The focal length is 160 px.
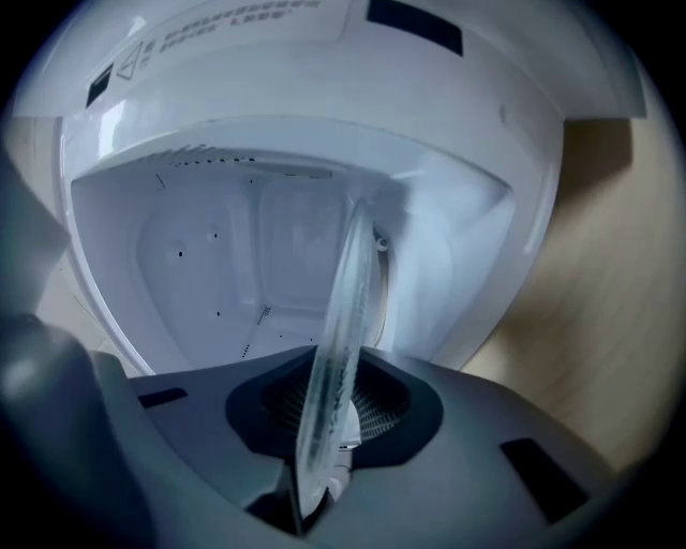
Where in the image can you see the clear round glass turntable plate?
(349, 311)

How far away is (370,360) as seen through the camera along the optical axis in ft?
0.262

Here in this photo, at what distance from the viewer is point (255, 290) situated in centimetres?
29.0
